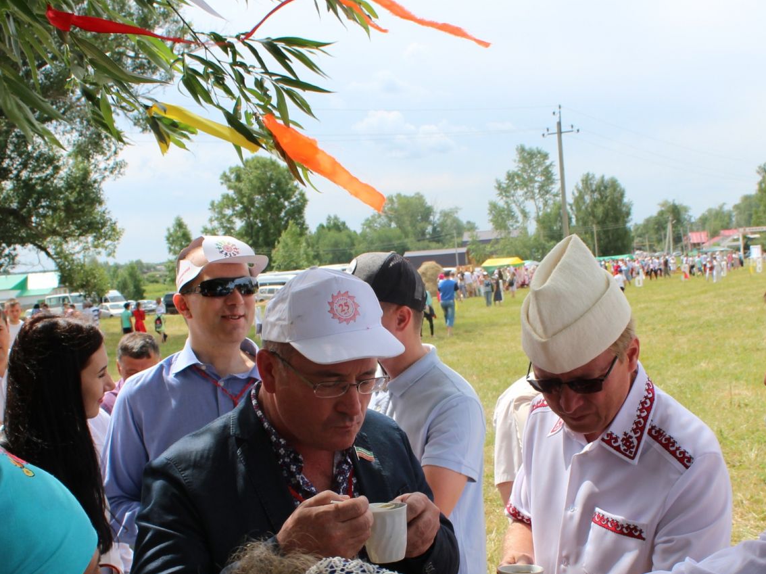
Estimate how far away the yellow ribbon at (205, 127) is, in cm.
270.9
